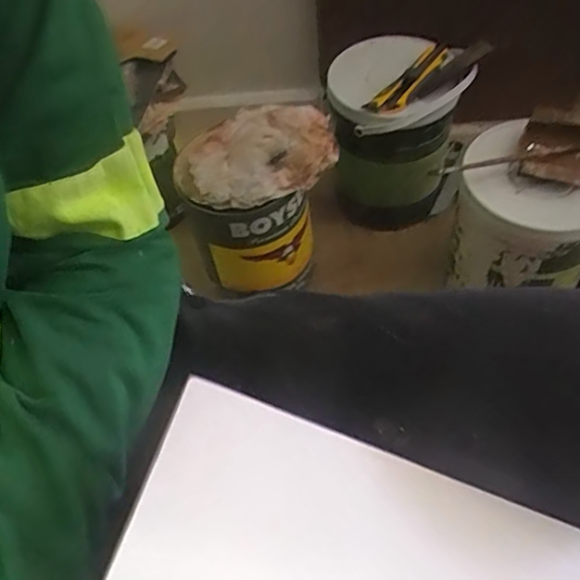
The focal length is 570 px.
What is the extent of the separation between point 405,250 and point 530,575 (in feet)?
2.093

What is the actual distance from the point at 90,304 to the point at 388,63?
573 millimetres

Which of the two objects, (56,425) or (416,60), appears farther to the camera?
(416,60)

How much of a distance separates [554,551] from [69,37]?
0.335 m

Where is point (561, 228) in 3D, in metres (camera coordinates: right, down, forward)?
(0.268, -0.061, 0.568)

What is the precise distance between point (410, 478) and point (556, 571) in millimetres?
85

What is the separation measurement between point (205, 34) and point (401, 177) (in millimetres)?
384

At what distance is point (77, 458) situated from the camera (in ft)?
0.888

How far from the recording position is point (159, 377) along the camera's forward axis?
0.324m

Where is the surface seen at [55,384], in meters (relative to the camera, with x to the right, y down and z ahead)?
(-0.114, 0.046, 0.278)

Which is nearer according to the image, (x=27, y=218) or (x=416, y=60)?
(x=27, y=218)

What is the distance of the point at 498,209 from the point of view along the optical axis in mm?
601

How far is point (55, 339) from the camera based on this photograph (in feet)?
0.938

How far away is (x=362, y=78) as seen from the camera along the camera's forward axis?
2.416 ft

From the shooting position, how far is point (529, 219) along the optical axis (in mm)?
579

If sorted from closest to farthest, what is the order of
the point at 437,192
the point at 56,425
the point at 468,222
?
the point at 56,425 < the point at 468,222 < the point at 437,192

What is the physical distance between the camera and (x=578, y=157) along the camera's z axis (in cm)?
62.6

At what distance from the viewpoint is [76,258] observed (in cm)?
30.2

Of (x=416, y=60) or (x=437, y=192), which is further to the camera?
(x=437, y=192)

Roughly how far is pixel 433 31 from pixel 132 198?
0.644m

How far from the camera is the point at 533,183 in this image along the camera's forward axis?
60.3cm

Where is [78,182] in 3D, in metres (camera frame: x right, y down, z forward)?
(-0.106, -0.053, 0.287)

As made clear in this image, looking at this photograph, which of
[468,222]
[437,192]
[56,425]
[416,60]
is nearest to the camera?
[56,425]
